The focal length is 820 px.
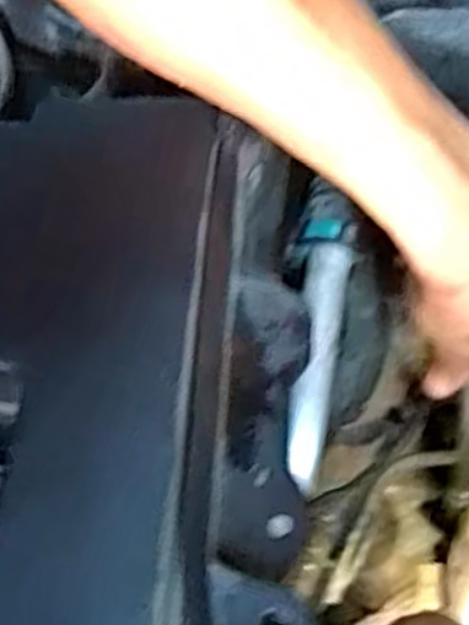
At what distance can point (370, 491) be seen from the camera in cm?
54.2

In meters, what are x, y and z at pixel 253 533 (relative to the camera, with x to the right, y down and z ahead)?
(0.005, 0.073, 0.284)

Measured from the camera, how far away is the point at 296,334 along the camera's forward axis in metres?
0.321

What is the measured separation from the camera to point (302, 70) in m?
0.255

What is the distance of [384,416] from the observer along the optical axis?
61.4 centimetres

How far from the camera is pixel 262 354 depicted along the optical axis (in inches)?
12.51

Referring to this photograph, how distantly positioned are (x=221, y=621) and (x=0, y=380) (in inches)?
4.02

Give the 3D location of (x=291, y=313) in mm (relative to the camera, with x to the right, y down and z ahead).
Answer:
(22, 0, 324)

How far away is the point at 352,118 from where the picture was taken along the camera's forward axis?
0.269 meters

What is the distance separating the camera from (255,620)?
251mm

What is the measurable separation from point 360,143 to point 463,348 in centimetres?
13.6

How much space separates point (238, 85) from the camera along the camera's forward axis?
0.257 m

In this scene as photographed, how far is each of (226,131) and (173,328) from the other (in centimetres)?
7.9

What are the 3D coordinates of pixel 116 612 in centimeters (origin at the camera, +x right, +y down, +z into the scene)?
(-3.4, 8.4, 23.8)

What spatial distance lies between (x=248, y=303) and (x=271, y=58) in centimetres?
10.7

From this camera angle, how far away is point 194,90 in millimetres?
276
